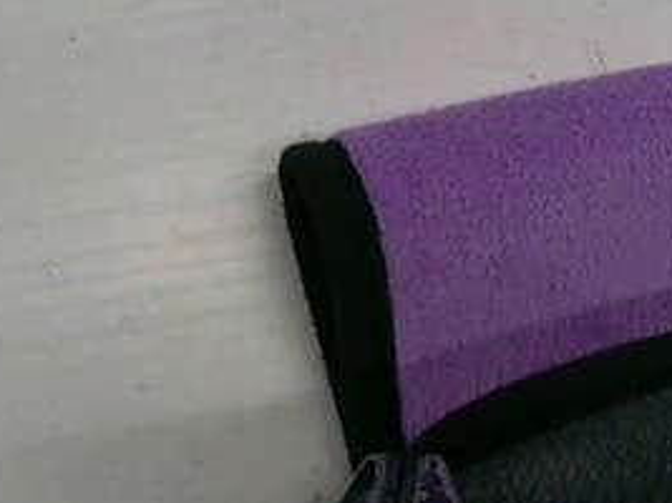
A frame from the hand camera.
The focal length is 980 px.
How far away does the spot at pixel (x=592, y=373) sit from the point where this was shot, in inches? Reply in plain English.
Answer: From the lens, the spot at pixel (x=592, y=373) is about 7.0 in away.
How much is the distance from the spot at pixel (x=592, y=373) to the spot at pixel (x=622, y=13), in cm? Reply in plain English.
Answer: The distance from the spot at pixel (x=592, y=373) to the spot at pixel (x=622, y=13) is 8.8 cm.
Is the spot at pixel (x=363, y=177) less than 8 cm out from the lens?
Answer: no
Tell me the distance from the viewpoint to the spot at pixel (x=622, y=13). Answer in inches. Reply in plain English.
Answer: The spot at pixel (x=622, y=13) sits 8.6 in from the camera.
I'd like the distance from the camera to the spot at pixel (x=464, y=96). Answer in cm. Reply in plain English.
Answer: The spot at pixel (x=464, y=96) lies at roughly 20.6 cm from the camera.
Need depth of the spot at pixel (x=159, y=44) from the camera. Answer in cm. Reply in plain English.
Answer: Looking through the camera, the spot at pixel (x=159, y=44) is about 19.4 cm away.
